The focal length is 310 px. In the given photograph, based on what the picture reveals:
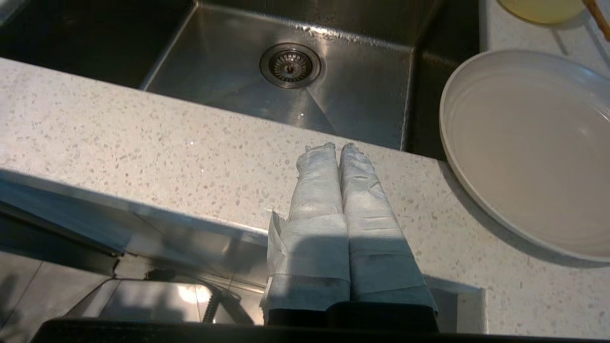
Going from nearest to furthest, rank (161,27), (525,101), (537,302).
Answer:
1. (537,302)
2. (525,101)
3. (161,27)

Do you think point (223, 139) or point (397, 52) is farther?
point (397, 52)

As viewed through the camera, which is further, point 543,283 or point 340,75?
point 340,75

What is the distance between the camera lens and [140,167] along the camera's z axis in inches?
9.71

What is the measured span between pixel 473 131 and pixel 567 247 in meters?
0.111

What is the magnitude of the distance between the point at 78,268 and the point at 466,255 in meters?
1.047

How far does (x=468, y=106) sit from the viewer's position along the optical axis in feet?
0.904

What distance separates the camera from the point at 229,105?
55.9 cm

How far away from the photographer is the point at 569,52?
1.104ft

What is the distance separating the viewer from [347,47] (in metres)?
0.632

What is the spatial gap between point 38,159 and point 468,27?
0.491 meters

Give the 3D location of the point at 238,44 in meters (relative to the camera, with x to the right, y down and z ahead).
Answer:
(-0.136, -0.258, 0.621)

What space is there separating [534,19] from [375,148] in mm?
269

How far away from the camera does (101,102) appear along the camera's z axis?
0.271m

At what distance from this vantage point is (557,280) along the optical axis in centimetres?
22.5

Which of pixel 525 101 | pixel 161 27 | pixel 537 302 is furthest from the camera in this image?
pixel 161 27

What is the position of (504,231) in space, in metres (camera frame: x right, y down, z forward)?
(0.157, 0.047, 0.239)

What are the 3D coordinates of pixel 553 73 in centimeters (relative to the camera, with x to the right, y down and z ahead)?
(24.0, -9.6, 29.3)

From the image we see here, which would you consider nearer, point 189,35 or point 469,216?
point 469,216

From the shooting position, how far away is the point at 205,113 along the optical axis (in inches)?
10.76

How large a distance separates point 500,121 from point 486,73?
0.049 m

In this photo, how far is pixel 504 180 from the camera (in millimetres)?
251

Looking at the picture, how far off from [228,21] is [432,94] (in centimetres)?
44.5
